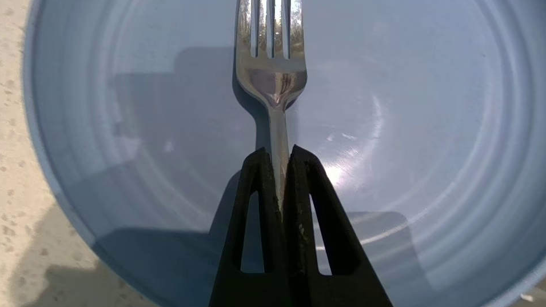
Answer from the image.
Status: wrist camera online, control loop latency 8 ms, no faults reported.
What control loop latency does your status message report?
8 ms
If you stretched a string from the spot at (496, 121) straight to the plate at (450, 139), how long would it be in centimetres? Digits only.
2.0
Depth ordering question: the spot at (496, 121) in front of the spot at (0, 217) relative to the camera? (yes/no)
No
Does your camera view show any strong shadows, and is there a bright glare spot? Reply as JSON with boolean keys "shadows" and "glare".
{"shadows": true, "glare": true}
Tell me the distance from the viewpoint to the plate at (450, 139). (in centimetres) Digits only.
15.3
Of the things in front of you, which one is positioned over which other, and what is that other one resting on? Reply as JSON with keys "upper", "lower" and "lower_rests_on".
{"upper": "fork", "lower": "blue plate", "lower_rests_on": "speckled surface"}
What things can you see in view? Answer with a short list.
fork, blue plate, speckled surface, black gripper fingers
